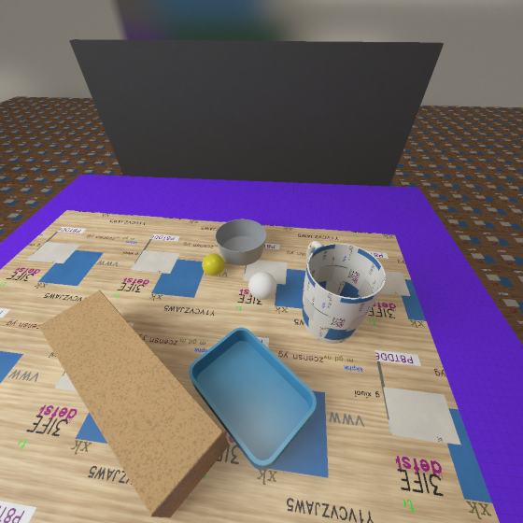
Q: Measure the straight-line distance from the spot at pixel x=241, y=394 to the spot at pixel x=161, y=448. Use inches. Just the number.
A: 3.8
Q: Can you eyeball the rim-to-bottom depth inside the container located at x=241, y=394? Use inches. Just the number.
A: 1.0
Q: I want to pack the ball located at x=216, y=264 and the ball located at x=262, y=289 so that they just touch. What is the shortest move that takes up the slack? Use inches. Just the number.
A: 2.0
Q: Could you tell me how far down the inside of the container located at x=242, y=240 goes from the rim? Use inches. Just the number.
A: 1.3
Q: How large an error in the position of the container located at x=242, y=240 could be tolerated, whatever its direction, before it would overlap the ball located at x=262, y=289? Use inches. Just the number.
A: 1.6
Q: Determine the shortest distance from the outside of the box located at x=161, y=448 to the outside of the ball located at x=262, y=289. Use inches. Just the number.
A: 5.5
